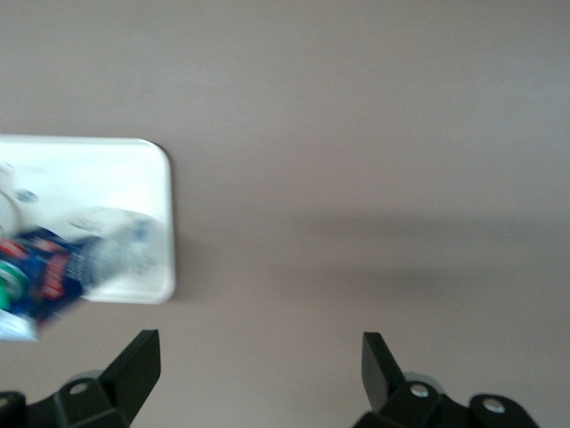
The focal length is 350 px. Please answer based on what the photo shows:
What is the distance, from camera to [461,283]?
1.480ft

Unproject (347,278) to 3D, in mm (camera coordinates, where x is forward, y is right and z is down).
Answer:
(460, 81, 84)

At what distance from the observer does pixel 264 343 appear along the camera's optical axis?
485mm

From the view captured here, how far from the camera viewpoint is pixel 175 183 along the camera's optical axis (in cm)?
44.9

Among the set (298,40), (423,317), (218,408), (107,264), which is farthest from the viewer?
(218,408)

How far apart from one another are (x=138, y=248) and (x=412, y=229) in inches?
14.26

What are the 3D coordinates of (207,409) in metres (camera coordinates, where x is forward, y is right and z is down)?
(0.511, -0.119, 0.290)

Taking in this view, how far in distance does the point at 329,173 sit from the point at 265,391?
327mm

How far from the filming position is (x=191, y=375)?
501 mm

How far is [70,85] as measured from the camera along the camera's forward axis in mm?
432

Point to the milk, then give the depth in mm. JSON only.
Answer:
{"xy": [53, 272], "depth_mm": 299}

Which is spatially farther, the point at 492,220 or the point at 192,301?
the point at 192,301

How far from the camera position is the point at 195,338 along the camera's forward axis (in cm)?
49.0

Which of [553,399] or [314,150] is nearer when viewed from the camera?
[314,150]

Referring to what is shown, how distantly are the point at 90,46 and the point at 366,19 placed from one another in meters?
0.337

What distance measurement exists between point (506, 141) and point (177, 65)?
1.349 ft

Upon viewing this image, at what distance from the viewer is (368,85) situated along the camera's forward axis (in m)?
0.412

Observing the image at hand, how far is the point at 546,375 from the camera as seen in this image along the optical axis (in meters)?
0.469
